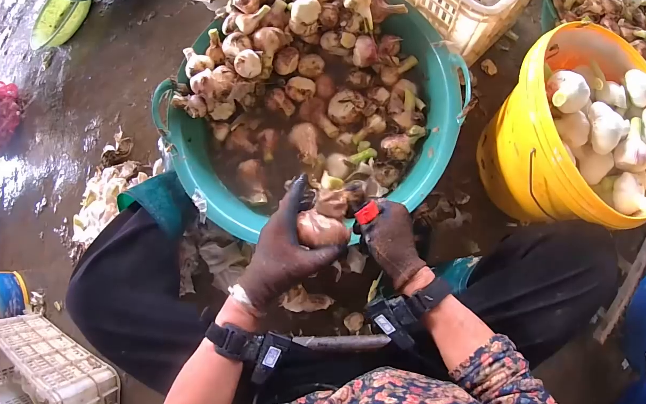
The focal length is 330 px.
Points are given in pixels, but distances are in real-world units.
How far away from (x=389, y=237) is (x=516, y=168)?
0.891 feet

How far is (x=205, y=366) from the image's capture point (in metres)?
0.304

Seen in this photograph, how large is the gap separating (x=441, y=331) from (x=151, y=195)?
0.518 meters

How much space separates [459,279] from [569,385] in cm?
52.6

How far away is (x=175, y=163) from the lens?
580 millimetres

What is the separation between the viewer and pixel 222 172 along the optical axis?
2.103 feet

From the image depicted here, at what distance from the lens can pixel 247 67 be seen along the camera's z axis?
54.6 cm

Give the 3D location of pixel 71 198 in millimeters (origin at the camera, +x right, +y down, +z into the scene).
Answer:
(-844, -30, 866)

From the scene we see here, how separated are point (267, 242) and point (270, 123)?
12.93 inches

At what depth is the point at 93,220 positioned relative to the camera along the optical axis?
25.45 inches

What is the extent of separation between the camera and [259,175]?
2.056ft

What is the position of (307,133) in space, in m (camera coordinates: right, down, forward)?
(-0.030, -0.130, 0.616)

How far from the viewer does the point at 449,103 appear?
528 mm

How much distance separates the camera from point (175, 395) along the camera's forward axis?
28.8cm

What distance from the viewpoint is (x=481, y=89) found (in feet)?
2.223

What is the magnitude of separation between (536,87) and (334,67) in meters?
0.404

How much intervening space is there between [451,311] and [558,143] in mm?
237

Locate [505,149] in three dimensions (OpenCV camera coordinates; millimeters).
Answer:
(299, -92, 478)
